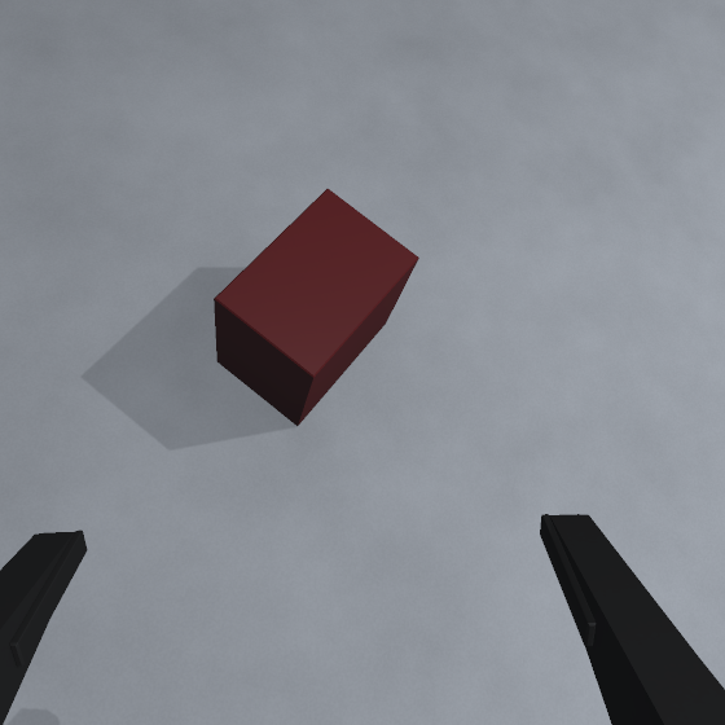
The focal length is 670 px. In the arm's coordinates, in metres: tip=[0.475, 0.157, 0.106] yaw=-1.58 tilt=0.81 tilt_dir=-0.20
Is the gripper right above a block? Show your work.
Block: pixel (310, 304)
Where the gripper would land if lowered straight down: (274, 577)
Offset right in the picture: about 0.006 m
Offset up in the picture: about 0.071 m
Picture right, in the arm's axes = (cos(yaw), sin(yaw)) = (cos(-1.58), sin(-1.58)) = (-0.009, -1.000)
Picture up, in the arm's axes = (-sin(yaw), cos(yaw)) = (1.000, -0.009)
Move = offset right * picture right + offset up * picture up = 0.006 * (-0.009, -1.000) + 0.071 * (1.000, -0.009) = (0.071, -0.007) m
New position = tip + move = (0.475, 0.157) + (0.071, -0.007) = (0.546, 0.150) m
Distance to move = sqrt(0.071^2 + (-0.007)^2) = 0.071 m
Lined up (within 0.02 m)? 0.071 >= 0.02, so no
